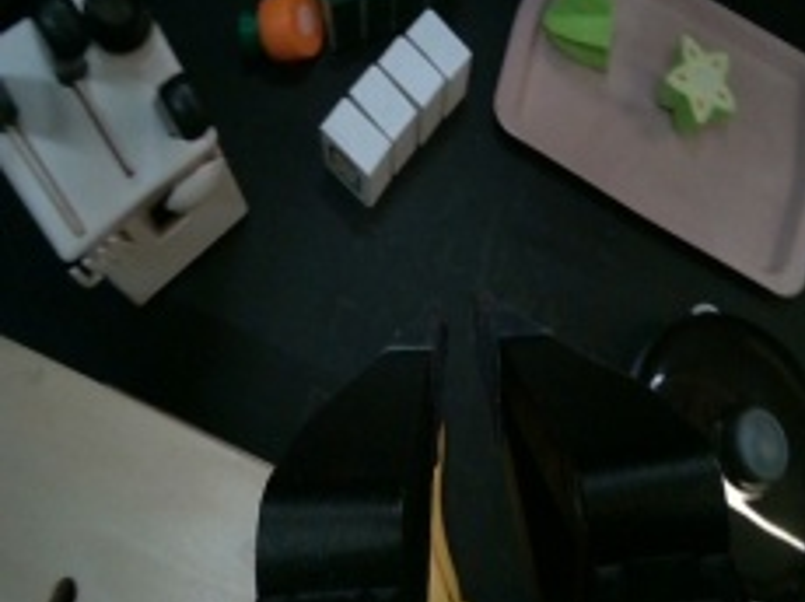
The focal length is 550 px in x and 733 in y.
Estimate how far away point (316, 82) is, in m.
0.35
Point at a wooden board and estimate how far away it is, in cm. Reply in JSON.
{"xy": [141, 540], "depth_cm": 17.7}
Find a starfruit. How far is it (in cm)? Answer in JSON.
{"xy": [698, 85], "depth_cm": 33.1}
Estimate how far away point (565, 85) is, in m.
0.36
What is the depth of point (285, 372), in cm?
29.7
